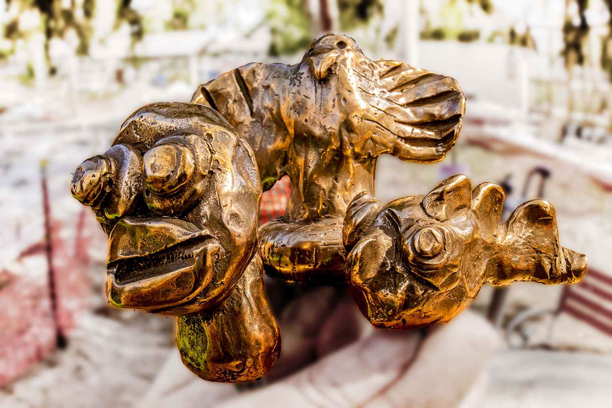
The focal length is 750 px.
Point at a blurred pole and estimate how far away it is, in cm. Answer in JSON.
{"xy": [49, 257], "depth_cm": 460.4}
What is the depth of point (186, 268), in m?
1.235
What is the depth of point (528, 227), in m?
1.437
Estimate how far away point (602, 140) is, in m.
4.840
